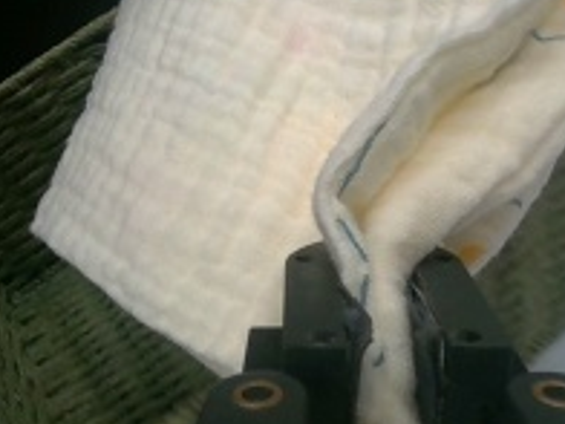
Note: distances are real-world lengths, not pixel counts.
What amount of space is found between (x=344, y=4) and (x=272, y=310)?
7.9cm

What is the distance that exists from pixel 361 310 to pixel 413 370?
12 millimetres

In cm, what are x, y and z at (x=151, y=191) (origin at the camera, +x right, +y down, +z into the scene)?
(-3.5, -0.5, 17.0)

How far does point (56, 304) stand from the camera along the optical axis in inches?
14.73

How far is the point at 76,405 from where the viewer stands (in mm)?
314

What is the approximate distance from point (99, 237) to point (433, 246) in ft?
0.334

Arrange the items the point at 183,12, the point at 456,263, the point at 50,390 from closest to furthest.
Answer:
the point at 456,263 < the point at 183,12 < the point at 50,390

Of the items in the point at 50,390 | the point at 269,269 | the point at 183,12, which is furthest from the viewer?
the point at 50,390

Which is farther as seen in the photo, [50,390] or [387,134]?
[50,390]

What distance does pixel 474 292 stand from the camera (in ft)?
0.300

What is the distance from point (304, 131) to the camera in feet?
0.502

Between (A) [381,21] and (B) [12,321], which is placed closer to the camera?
(A) [381,21]

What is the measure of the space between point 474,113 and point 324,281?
4.3 centimetres

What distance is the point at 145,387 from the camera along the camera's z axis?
306 millimetres

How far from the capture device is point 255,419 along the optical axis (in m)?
0.067

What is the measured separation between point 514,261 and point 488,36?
107 millimetres

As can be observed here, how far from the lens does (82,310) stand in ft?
1.188

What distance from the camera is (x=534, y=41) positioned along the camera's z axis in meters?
0.121

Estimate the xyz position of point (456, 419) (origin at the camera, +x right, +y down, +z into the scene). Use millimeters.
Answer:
(22, 27, 78)

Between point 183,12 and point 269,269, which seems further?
point 183,12

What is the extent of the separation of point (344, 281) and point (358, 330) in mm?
12

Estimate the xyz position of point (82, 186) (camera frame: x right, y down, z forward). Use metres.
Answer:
(-0.058, -0.007, 0.186)

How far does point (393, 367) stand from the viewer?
8.9cm
